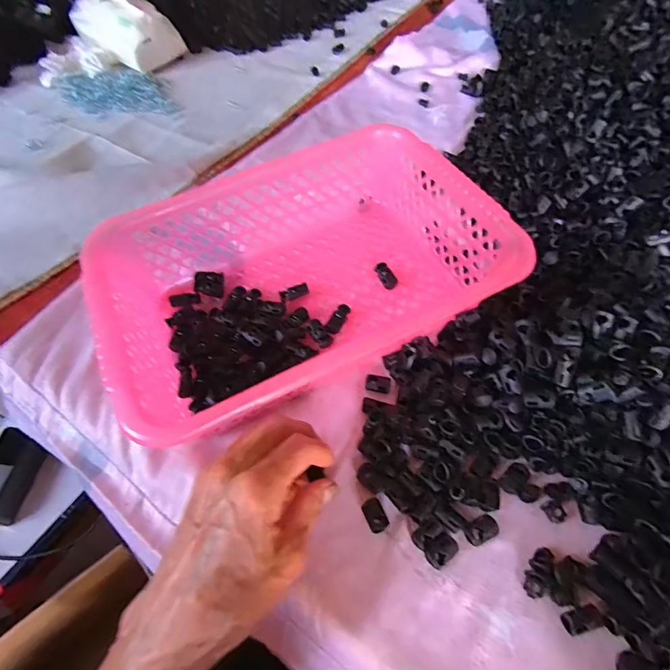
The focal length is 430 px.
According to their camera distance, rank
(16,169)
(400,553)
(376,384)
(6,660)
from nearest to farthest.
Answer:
(400,553)
(376,384)
(16,169)
(6,660)

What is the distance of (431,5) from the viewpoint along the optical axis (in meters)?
0.763

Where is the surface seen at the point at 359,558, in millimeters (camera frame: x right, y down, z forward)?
(15, 139, 267)

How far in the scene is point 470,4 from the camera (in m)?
0.743

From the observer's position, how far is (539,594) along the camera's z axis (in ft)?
0.815

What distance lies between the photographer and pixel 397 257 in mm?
411

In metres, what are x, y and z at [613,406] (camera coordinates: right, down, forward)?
(0.176, 0.045, 0.270)

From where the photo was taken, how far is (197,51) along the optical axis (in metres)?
0.687

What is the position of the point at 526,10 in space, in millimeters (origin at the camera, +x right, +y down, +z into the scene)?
(302, -512, 676)

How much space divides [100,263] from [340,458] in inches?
9.31

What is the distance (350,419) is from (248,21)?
696 millimetres

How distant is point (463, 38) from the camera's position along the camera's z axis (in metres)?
0.659

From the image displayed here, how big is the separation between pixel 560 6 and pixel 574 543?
2.476ft

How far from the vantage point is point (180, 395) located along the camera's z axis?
0.329m

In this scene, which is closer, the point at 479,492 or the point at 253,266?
the point at 479,492

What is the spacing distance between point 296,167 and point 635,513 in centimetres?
36.7

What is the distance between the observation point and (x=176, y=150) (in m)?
0.535

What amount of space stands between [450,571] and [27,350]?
0.378m

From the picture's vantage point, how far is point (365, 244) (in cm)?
42.2

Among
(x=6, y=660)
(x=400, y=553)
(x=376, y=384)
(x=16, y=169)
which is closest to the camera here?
(x=400, y=553)

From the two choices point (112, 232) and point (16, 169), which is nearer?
point (112, 232)

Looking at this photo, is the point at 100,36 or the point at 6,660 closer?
the point at 6,660

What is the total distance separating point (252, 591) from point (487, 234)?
0.960 feet
